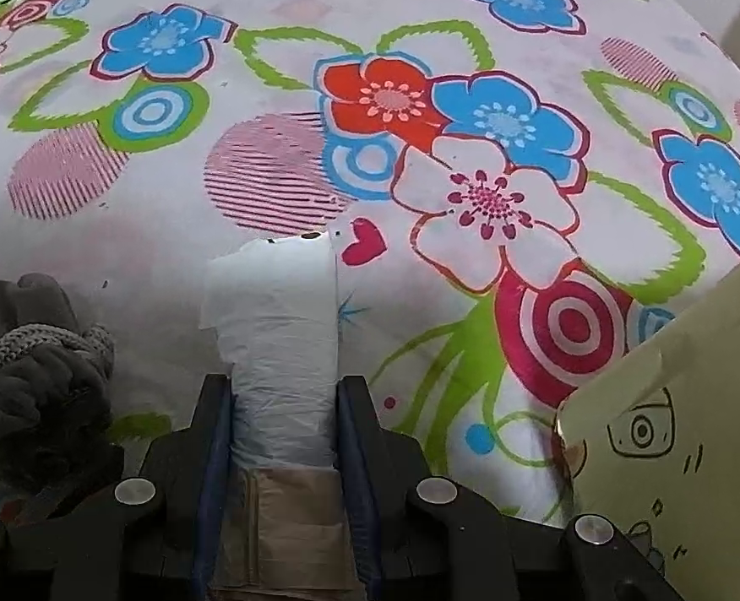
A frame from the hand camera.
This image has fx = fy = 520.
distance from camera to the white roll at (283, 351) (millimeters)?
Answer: 115 millimeters.
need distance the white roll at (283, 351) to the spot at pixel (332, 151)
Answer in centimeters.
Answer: 9.8 centimeters.
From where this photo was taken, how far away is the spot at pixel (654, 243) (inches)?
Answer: 7.0 inches.
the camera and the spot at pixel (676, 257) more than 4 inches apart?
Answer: Yes.
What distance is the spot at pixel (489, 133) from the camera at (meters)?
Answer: 0.201 meters.
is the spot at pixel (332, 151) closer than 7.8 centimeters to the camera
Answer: No.
